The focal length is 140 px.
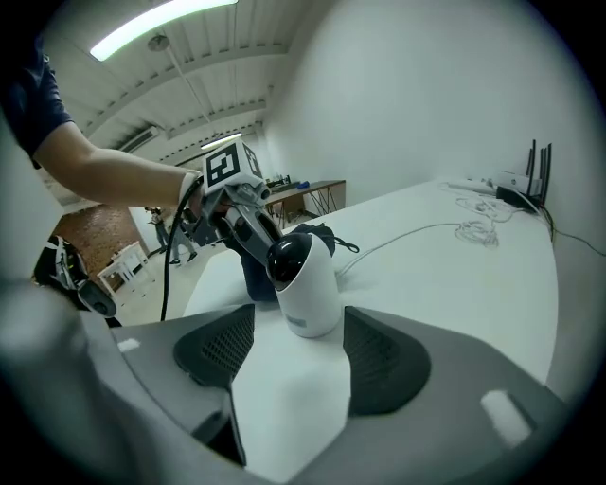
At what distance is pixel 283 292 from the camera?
0.400ft

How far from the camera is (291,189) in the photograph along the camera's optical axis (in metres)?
1.757

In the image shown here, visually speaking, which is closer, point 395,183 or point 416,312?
point 416,312

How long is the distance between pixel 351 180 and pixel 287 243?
143.8cm

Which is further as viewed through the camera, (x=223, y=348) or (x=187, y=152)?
(x=187, y=152)

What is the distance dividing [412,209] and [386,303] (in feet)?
1.166

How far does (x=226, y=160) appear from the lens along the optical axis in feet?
0.522

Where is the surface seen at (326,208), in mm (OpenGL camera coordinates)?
(347, 414, -1967)

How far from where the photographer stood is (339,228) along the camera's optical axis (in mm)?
387

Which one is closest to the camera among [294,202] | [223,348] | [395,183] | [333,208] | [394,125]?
[223,348]

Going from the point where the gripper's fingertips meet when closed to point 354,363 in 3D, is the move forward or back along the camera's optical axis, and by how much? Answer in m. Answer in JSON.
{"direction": "back", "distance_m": 0.038}

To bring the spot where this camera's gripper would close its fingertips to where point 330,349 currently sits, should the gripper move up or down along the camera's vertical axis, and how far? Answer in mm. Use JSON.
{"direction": "down", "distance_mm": 64}

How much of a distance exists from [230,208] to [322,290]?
0.147 m

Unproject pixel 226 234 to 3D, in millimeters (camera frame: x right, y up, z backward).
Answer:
(-107, 6, -193)

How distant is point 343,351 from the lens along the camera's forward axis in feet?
0.401

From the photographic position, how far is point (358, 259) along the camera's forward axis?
0.253 meters

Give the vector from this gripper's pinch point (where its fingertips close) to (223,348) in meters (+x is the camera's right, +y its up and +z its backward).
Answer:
(-0.033, -0.004, 0.048)

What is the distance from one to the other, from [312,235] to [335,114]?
1.555 metres

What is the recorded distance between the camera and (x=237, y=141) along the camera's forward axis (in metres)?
0.160

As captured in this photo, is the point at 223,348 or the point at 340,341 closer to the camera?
the point at 223,348

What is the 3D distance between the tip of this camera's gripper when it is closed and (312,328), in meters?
0.056

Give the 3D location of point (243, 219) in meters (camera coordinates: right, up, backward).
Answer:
(-0.071, 0.023, -0.168)

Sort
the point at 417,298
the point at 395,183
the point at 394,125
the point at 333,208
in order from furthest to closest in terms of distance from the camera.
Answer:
the point at 333,208 → the point at 395,183 → the point at 394,125 → the point at 417,298

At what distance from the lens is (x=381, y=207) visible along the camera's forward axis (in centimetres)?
44.3

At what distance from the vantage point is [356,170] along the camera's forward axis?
1.212 m

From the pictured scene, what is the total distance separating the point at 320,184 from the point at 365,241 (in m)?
1.443

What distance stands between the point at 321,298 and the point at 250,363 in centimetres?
11.5
